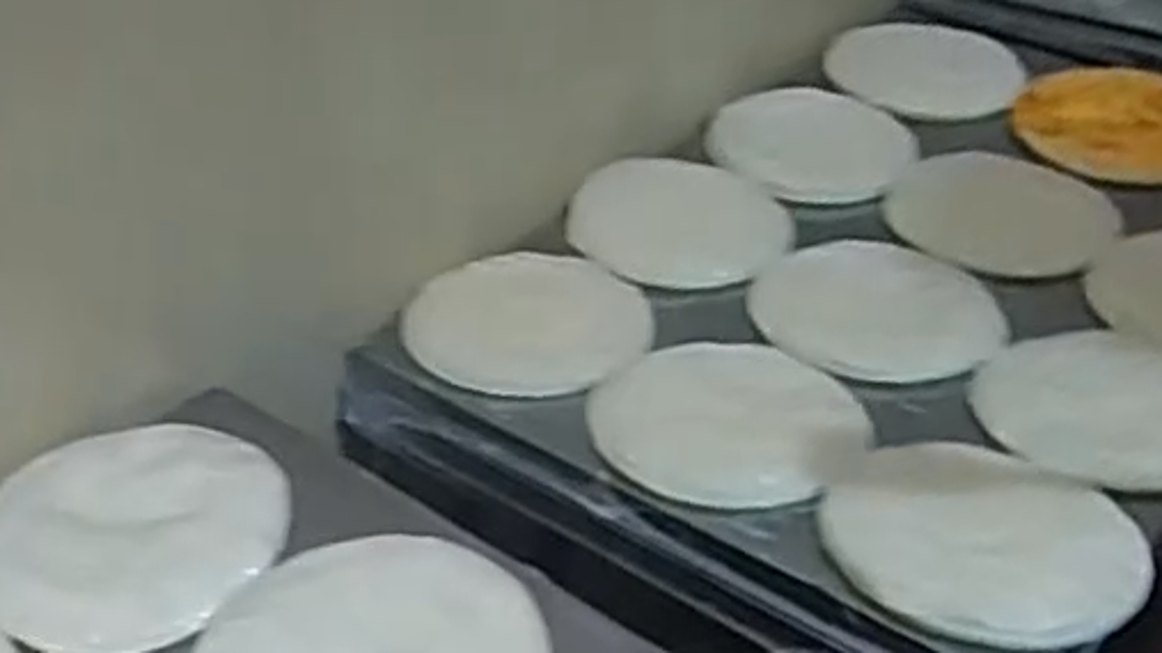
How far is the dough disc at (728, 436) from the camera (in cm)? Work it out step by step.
Edge pixels: (587, 425), (873, 425)
True span ~ 21.9 cm
Span in pixels = 873 - 587 = 286 px
Focal length ~ 1360 px
Depth = focal length * true span / span in pixels = 1360 * 21.9 / 286 = 104.1 cm
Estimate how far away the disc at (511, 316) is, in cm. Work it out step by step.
Edge pixels: (399, 324), (655, 324)
True span ~ 21.9 cm
Span in pixels = 655 - 399 = 256 px
Depth = focal length * true span / span in pixels = 1360 * 21.9 / 256 = 116.3 cm
